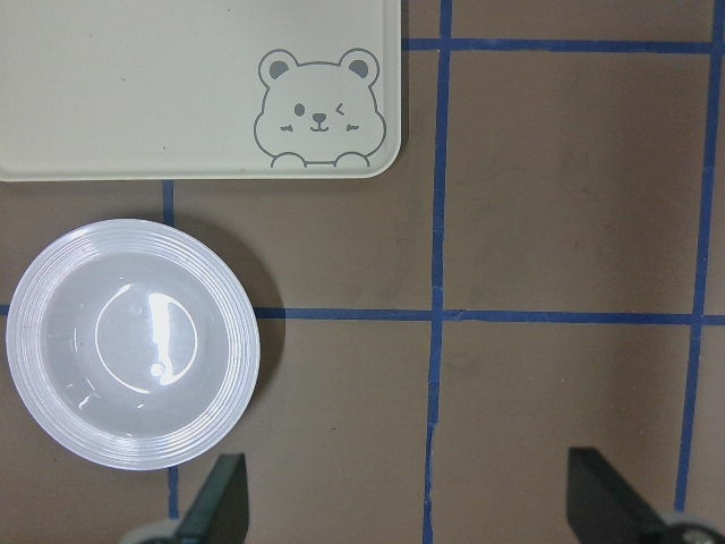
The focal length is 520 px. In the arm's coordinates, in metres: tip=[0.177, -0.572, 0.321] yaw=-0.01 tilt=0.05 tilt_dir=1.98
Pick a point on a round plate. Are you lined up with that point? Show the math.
Round plate: pixel (134, 334)
Spot straight below the gripper: (387, 319)
Gap right in the picture ≈ -0.234 m
Gap up in the picture ≈ -0.009 m
Picture right, in the arm's axes = (cos(yaw), sin(yaw)) = (cos(-0.01), sin(-0.01)) = (1.000, -0.010)
Picture up, in the arm's axes = (-sin(yaw), cos(yaw)) = (0.010, 1.000)
Move = gap right × picture right + gap up × picture up = -0.234 × (1.000, -0.010) + (-0.009) × (0.010, 1.000) = (-0.234, -0.007) m
Target = tip + move = (0.177, -0.572) + (-0.234, -0.007) = (-0.057, -0.579) m
Distance to move = √((-0.234)² + (-0.007)²) = 0.234 m
Lined up (within 0.02 m)? 0.234 ≥ 0.02, so no
